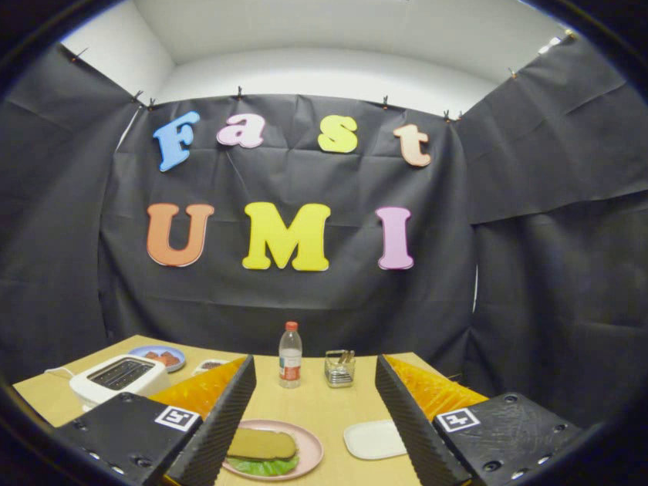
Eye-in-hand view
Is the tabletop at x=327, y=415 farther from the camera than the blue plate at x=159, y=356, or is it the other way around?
The blue plate is more distant.
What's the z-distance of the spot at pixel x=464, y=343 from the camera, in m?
About 0.968 metres from the camera.
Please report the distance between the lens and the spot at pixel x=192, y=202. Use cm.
Roughly 97.3 centimetres from the viewpoint.
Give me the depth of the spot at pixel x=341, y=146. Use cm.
Estimated at 109.2 centimetres.
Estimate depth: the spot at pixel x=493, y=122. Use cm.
Looks like 87.1 centimetres.
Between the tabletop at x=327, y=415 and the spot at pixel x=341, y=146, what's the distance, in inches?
About 46.5 inches.
